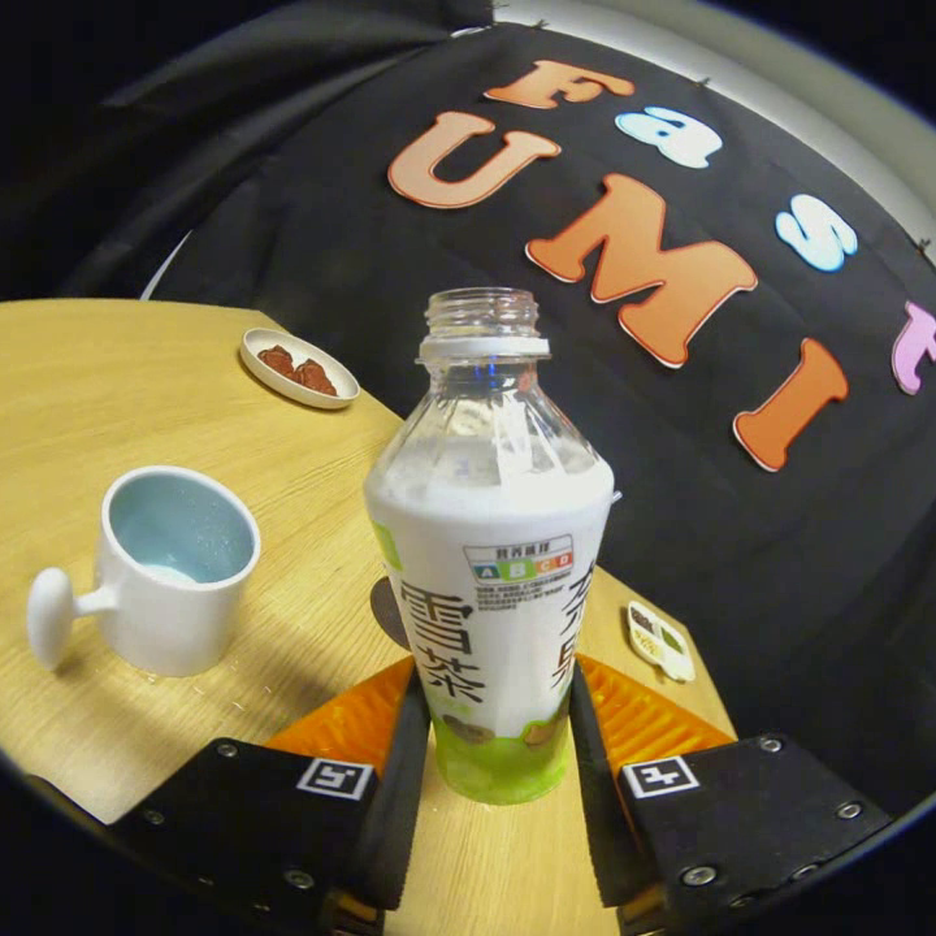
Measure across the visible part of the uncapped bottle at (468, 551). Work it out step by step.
True span ~ 5.0 cm
Edge pixels: (391, 573), (609, 512)
Apparent span = sqrt((609 - 391)**2 + (573 - 512)**2) = 226 px
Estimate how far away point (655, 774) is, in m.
0.066
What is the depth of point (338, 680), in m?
0.228
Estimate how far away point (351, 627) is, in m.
0.279
